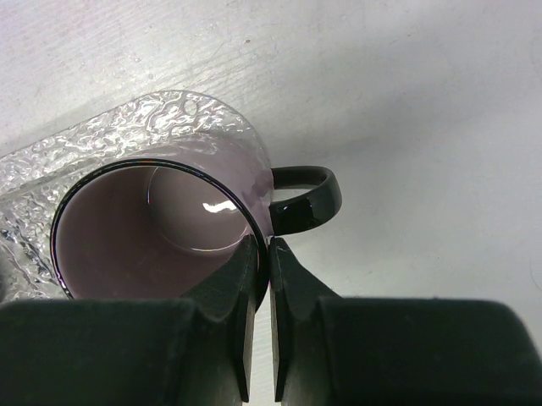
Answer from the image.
- the spot at (83, 148) camera depth: 8 inches
- the spot at (181, 248) camera depth: 8 inches
- foreground pick, the spot at (103, 207) vs the spot at (412, 194): The spot at (103, 207)
